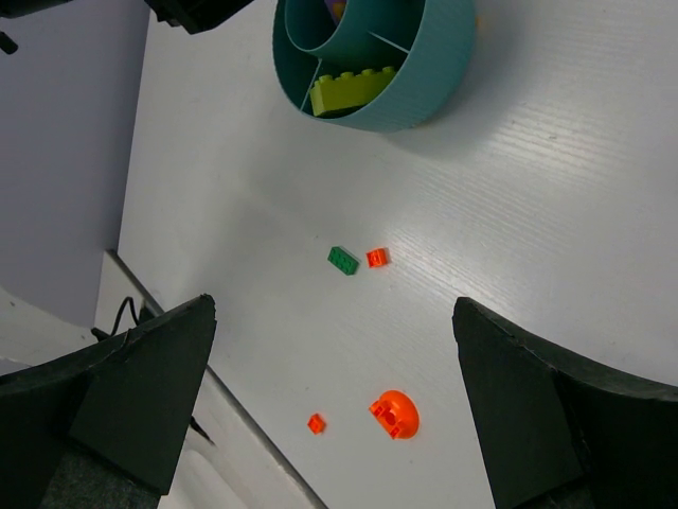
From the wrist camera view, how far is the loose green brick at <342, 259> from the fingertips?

0.278 m in a straight line.

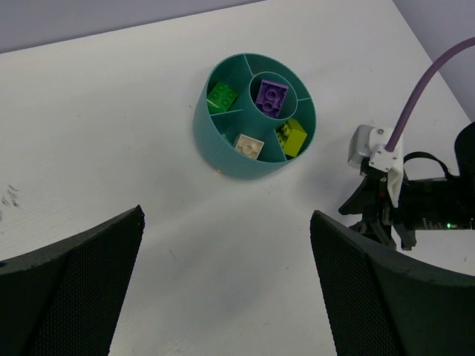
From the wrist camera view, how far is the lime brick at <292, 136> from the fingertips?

0.212 m in a straight line.

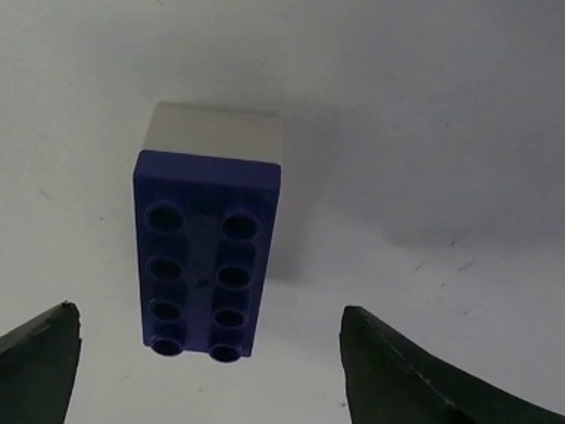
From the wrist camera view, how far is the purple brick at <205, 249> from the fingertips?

0.024 m in a straight line.

